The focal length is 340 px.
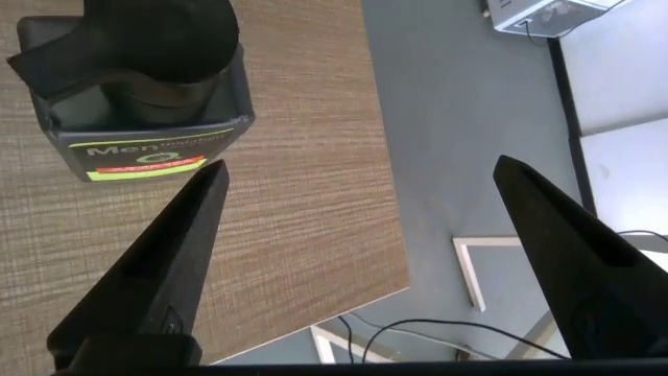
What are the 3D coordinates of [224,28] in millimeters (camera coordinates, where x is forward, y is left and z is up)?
(79, 25, 36)

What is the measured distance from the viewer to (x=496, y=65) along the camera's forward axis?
185.7 cm

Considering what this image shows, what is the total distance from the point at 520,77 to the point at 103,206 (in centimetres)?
227.1

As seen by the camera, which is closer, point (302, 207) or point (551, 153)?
point (302, 207)

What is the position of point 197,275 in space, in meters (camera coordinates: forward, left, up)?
(0.093, 0.036, -0.024)

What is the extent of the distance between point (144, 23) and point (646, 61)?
2766 mm

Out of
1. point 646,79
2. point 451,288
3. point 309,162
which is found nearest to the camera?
point 309,162

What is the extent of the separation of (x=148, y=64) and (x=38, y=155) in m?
0.125

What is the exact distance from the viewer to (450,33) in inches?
65.70

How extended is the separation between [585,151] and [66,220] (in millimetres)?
2891

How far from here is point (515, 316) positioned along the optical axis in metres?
1.715

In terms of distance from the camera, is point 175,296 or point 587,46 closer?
point 175,296

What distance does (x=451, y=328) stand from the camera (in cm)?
144.7

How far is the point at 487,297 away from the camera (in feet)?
5.311

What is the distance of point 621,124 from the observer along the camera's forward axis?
2.150 m

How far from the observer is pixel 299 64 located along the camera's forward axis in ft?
0.793

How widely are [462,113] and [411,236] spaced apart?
0.699 metres

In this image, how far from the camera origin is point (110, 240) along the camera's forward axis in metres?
0.167

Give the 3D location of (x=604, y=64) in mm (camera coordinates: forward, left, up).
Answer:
(2123, -1720, 763)

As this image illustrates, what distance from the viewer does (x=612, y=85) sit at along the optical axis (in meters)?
2.127

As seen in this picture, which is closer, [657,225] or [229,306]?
[229,306]

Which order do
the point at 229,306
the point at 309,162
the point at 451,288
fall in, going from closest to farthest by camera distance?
the point at 229,306 → the point at 309,162 → the point at 451,288

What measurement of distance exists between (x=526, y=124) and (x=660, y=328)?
7.231 feet
